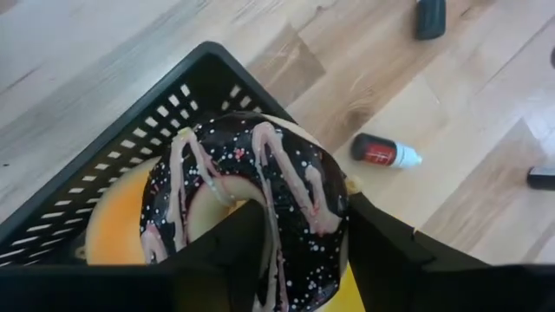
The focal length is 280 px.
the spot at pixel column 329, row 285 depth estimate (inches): 3.5
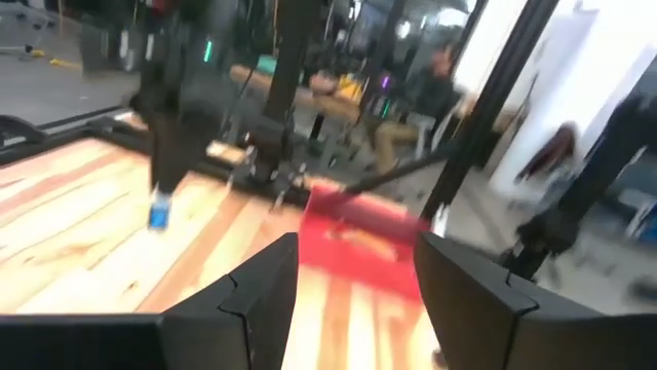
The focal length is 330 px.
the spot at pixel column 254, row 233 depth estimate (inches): 23.7
